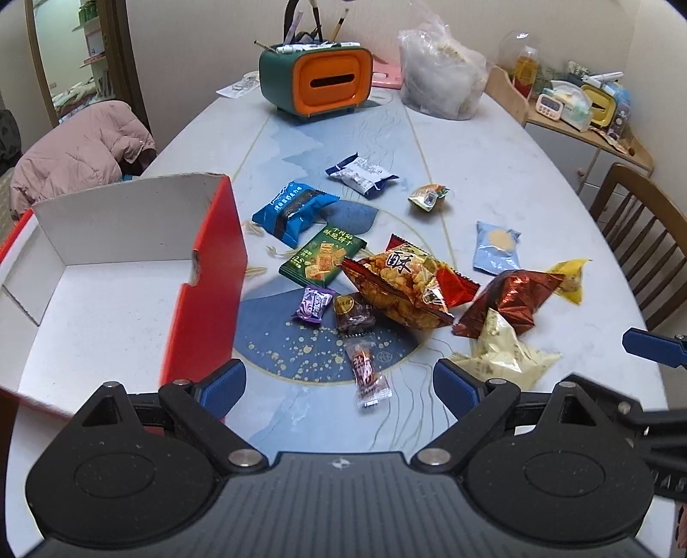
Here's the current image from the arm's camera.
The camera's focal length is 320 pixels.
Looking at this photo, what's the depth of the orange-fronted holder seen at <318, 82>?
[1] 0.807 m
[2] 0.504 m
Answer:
2
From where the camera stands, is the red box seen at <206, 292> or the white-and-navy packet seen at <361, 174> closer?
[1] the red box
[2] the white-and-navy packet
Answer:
1
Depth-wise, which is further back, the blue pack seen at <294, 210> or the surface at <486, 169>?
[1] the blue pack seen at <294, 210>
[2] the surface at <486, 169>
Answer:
2
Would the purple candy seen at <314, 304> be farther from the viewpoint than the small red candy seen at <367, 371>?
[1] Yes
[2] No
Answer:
1
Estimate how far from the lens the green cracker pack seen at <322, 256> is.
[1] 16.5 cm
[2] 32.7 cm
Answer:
2
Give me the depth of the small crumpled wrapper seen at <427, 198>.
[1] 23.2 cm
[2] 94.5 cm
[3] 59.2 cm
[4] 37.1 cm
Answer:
4
